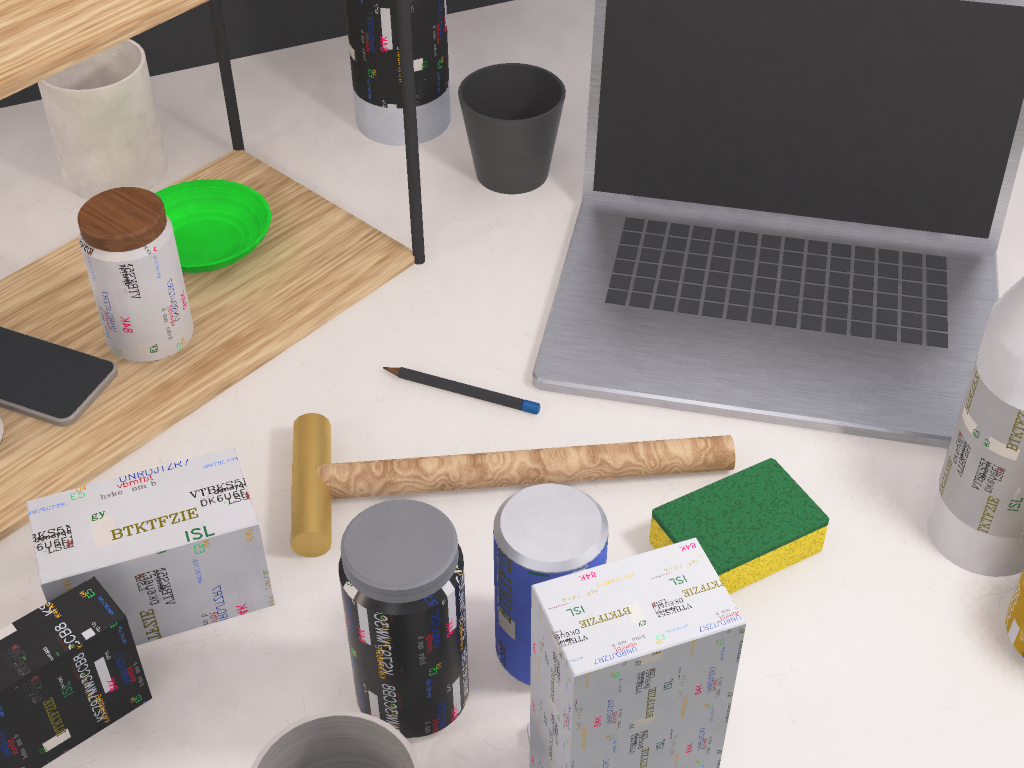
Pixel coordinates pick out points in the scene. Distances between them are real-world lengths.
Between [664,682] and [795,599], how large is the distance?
0.241m

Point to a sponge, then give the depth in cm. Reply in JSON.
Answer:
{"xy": [745, 524], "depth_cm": 92.0}

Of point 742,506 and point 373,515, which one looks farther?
point 742,506

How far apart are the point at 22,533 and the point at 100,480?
65 millimetres

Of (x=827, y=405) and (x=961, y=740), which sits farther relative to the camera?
(x=827, y=405)

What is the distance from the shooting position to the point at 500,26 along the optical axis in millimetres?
1438

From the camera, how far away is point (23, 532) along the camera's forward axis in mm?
960

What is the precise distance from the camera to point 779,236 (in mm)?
1169

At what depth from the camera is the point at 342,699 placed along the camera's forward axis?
2.836 ft

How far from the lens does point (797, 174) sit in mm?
1157

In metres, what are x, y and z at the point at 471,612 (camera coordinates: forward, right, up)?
(0.911, -0.026, -0.147)

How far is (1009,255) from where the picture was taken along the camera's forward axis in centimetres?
117.1

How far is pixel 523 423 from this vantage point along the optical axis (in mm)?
1033

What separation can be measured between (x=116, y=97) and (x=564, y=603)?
0.678m

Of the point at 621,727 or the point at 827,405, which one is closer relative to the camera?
the point at 621,727

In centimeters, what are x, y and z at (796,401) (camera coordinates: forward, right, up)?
(103.2, 20.8, -1.3)

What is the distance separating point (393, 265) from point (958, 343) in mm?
448

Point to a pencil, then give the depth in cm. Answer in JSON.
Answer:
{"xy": [465, 389], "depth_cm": 104.8}

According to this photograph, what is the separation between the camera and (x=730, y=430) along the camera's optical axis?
1.027 metres
